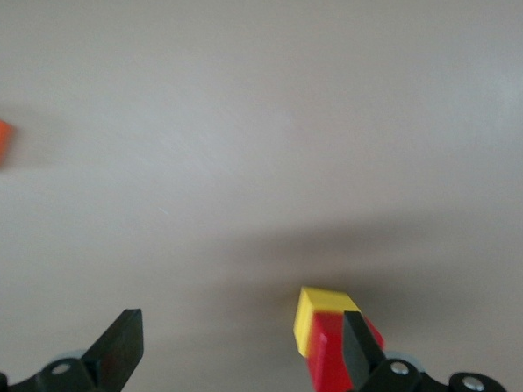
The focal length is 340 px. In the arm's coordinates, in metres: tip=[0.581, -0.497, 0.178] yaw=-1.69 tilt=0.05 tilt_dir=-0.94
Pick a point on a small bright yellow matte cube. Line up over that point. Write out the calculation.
Small bright yellow matte cube: at (316, 300)
Spot straight below the gripper: (249, 239)
Gap right in the image ≈ 0.063 m
Gap up in the image ≈ -0.052 m
Image right, in the arm's axes = (cos(yaw), sin(yaw)) = (cos(-1.69), sin(-1.69)) = (-0.119, -0.993)
Image up, in the arm's axes = (-sin(yaw), cos(yaw)) = (0.993, -0.119)
Move = gap right · image right + gap up · image up = 0.063 · (-0.119, -0.993) + (-0.052) · (0.993, -0.119) = (-0.059, -0.056) m
Goal = tip + move = (0.581, -0.497) + (-0.059, -0.056) = (0.522, -0.553) m
Length of the move = √((-0.059)² + (-0.056)²) = 0.081 m
Lined up before the move (within 0.02 m)? 0.081 ≥ 0.02, so no
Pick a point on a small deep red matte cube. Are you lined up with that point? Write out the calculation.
Small deep red matte cube: at (325, 363)
Spot straight below the gripper: (249, 239)
Gap right in the image ≈ 0.058 m
Gap up in the image ≈ -0.076 m
Image right, in the arm's axes = (cos(yaw), sin(yaw)) = (cos(-1.69), sin(-1.69)) = (-0.119, -0.993)
Image up, in the arm's axes = (-sin(yaw), cos(yaw)) = (0.993, -0.119)
Move = gap right · image right + gap up · image up = 0.058 · (-0.119, -0.993) + (-0.076) · (0.993, -0.119) = (-0.082, -0.049) m
Goal = tip + move = (0.581, -0.497) + (-0.082, -0.049) = (0.499, -0.546) m
Length of the move = √((-0.082)² + (-0.049)²) = 0.096 m
Lined up (within 0.02 m)? 0.096 ≥ 0.02, so no
